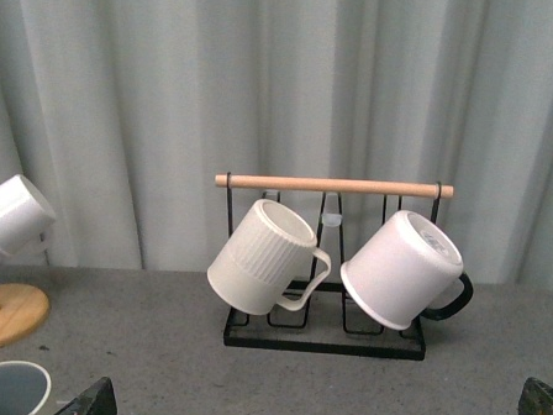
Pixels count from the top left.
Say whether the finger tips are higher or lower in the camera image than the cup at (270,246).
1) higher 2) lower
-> 2) lower
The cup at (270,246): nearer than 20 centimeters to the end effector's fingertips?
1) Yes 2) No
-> 2) No
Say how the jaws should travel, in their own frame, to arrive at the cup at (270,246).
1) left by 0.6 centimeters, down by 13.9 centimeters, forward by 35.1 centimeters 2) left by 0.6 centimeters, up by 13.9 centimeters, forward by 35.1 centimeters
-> 1) left by 0.6 centimeters, down by 13.9 centimeters, forward by 35.1 centimeters
